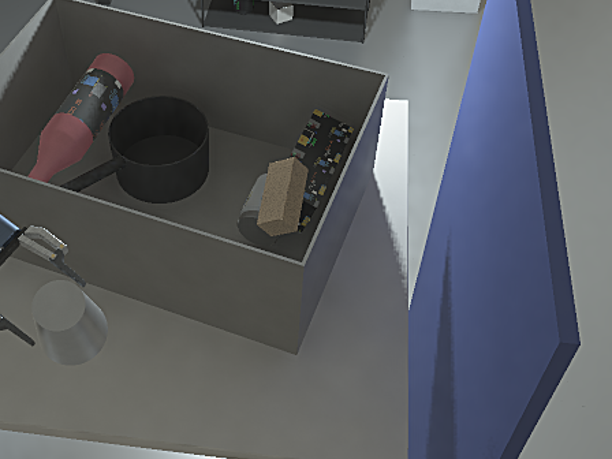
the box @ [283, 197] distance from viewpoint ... 1.24 meters
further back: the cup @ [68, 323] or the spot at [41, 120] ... the spot at [41, 120]
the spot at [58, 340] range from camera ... 0.90 meters
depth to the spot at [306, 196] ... 1.31 meters
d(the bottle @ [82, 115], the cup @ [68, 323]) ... 0.55 meters
